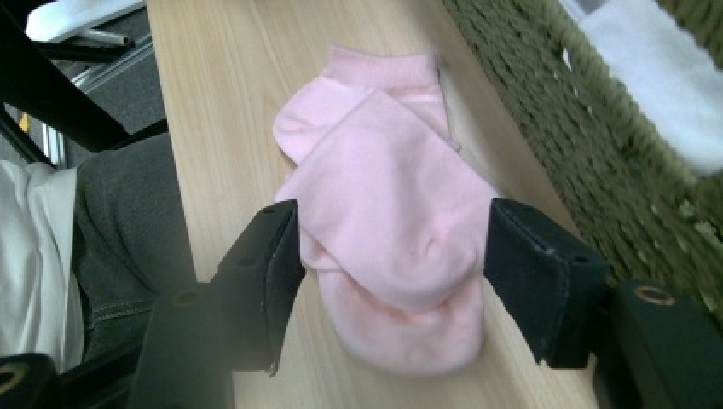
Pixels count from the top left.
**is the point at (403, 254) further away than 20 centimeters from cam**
No.

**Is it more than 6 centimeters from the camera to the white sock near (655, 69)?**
Yes.

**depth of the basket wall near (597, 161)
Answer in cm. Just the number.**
12.4

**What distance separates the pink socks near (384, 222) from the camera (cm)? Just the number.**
17.3

